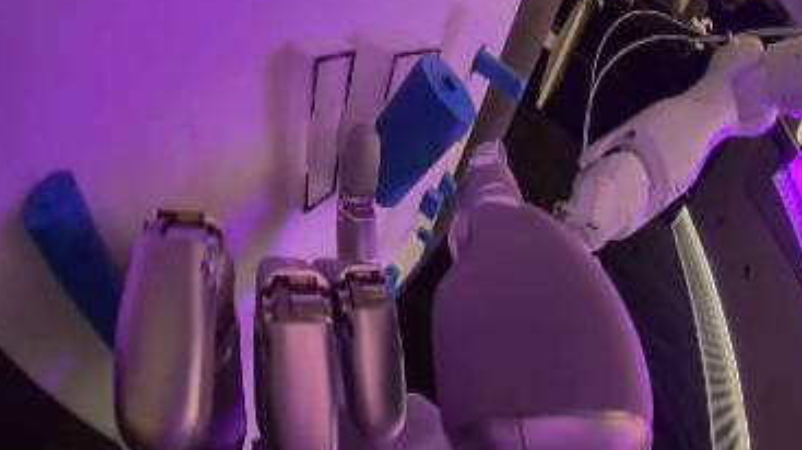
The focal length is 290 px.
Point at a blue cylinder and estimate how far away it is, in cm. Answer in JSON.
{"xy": [431, 110], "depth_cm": 11.5}
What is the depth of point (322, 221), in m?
0.158
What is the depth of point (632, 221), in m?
0.314
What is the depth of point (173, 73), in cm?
6.0
